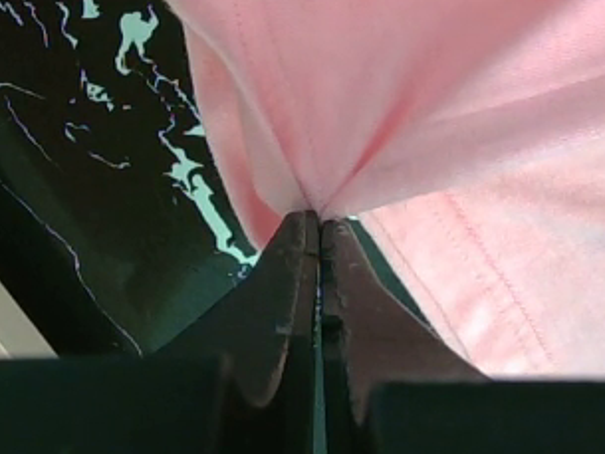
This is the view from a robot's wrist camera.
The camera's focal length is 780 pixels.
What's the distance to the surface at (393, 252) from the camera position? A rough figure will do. It's 222 mm away.
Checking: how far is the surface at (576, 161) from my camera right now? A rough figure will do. Somewhere near 192 mm.
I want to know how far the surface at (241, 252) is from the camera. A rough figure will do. The depth is 250 mm.
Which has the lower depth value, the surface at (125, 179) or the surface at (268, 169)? The surface at (268, 169) is in front.
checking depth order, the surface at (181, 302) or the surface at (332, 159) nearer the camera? The closer one is the surface at (332, 159).
